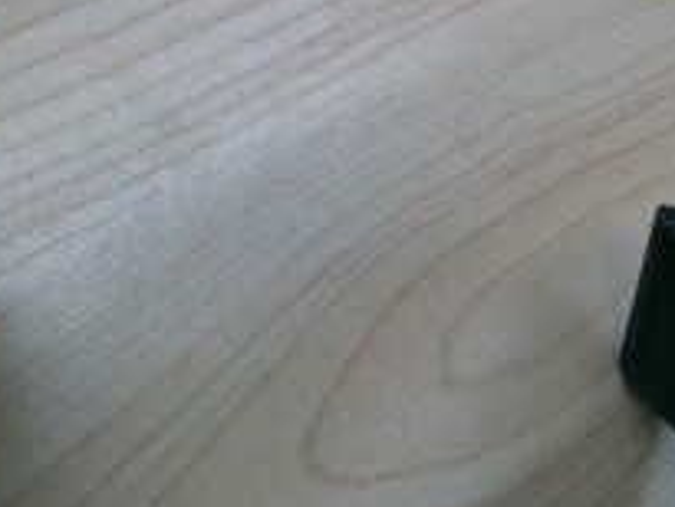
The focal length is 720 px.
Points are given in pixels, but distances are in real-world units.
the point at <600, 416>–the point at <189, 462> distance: 2.1in.
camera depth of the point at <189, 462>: 3.5in.
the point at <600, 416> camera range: 3.9in.
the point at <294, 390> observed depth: 3.7in.
